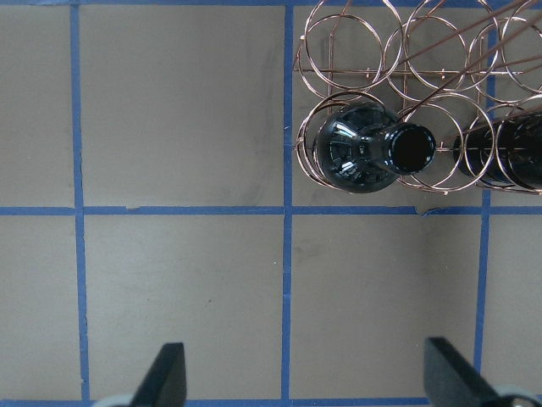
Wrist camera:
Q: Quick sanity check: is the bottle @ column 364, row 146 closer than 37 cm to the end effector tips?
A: Yes.
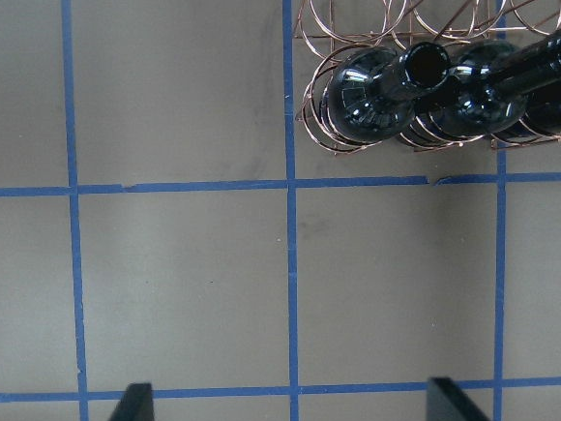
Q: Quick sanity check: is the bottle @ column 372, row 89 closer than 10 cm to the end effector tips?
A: No.
